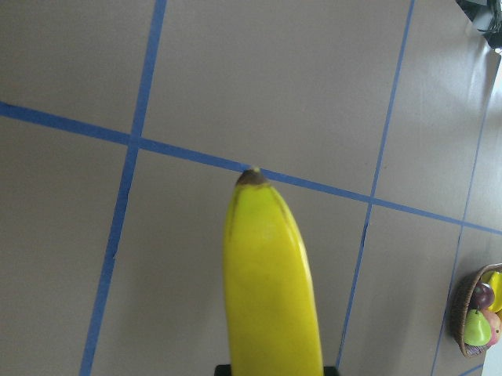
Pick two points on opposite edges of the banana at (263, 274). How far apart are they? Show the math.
Actual size ≈ 3.4 cm
Edge pixels: (224, 278), (309, 270)
Size in the image = √((309 − 224)² + (278 − 270)²) = 85 px
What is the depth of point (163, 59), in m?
0.328
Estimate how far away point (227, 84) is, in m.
0.375
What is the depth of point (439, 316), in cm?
81.8
